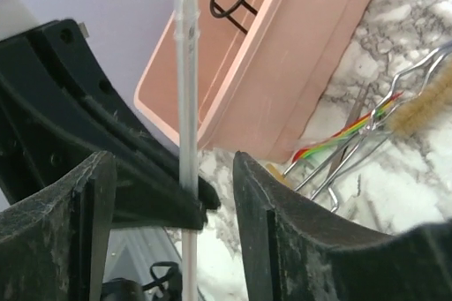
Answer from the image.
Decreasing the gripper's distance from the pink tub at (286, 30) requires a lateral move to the right.
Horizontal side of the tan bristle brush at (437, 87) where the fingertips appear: left
